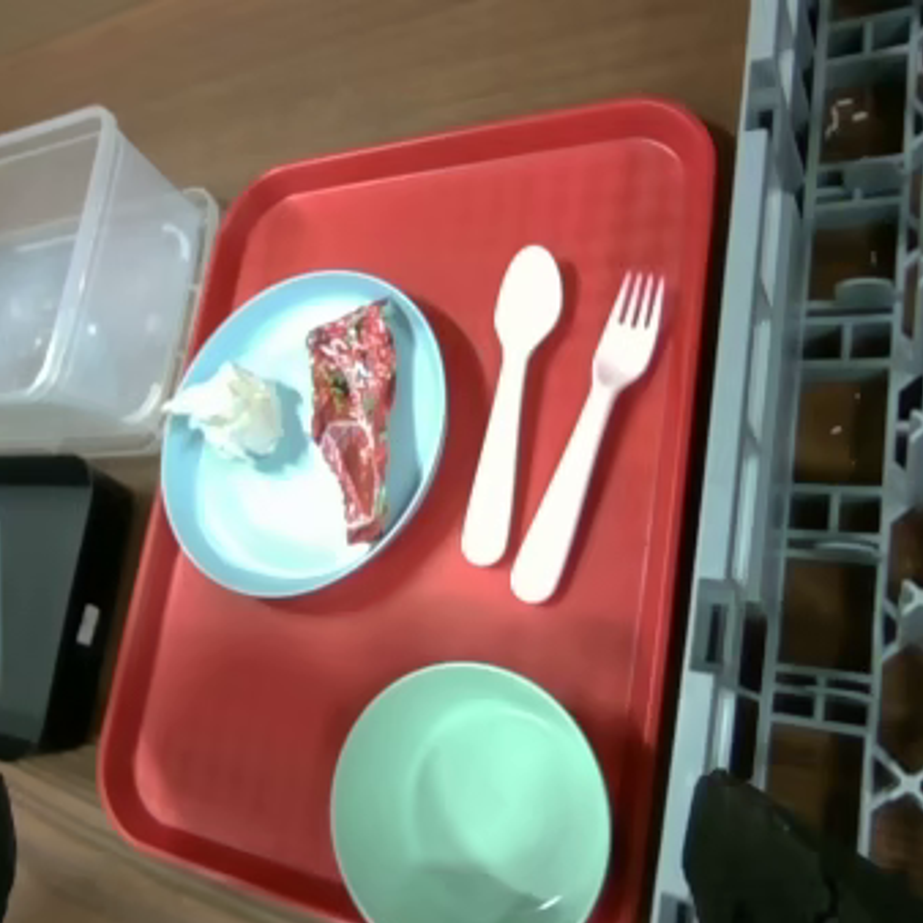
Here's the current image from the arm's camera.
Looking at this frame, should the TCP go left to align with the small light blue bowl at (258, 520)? yes
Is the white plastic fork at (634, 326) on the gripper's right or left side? The white plastic fork at (634, 326)? right.
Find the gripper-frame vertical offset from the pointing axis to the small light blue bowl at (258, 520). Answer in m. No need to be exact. Go 0.15 metres down.
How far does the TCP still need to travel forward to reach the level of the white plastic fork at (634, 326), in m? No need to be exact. Approximately 0.33 metres.
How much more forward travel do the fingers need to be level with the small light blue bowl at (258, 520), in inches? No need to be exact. 15 inches more.
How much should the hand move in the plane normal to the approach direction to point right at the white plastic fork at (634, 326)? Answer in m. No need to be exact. Move 0.13 metres right and 0.03 metres down.
